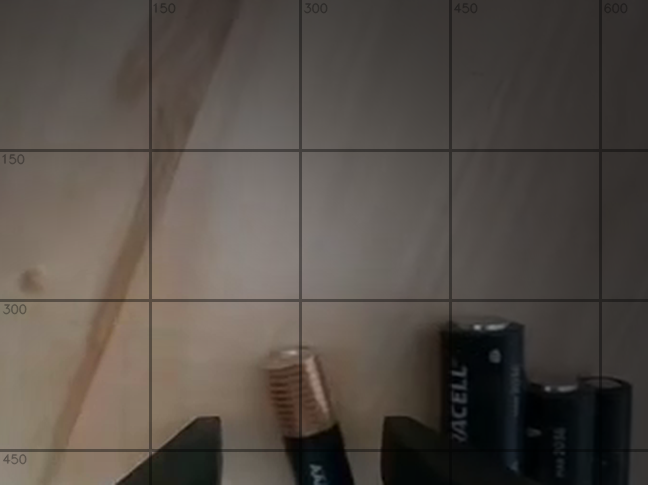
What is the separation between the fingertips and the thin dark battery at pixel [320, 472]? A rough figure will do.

6 millimeters, roughly.

